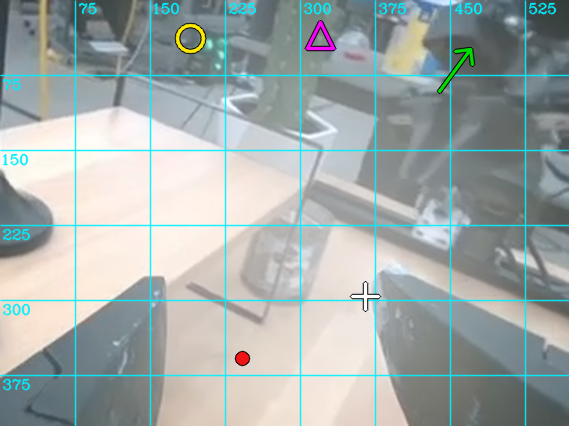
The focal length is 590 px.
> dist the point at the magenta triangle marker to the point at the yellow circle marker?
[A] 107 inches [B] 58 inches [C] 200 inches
C
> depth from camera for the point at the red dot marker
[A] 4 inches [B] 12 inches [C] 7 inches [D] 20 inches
D
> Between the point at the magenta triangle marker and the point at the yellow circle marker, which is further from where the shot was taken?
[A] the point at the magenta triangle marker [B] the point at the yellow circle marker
B
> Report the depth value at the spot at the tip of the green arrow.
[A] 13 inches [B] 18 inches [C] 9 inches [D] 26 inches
B
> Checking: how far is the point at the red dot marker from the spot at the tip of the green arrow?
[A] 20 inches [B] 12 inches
B
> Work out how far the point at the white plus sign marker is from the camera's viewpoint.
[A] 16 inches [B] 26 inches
B
